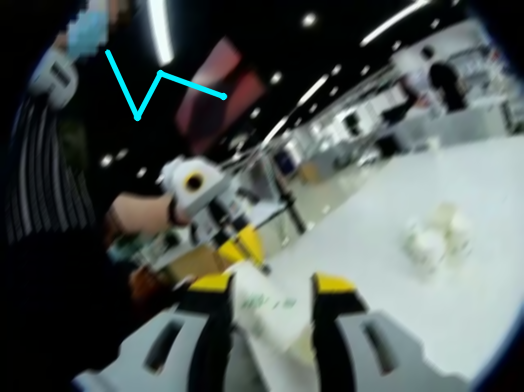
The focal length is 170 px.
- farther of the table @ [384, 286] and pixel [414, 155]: pixel [414, 155]
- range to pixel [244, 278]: 13.3 centimeters
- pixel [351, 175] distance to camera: 419.1 centimeters
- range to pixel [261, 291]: 12.3 centimeters
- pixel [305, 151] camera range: 534.1 centimeters
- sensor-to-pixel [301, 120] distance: 551.2 centimeters
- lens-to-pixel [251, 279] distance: 13.2 centimeters
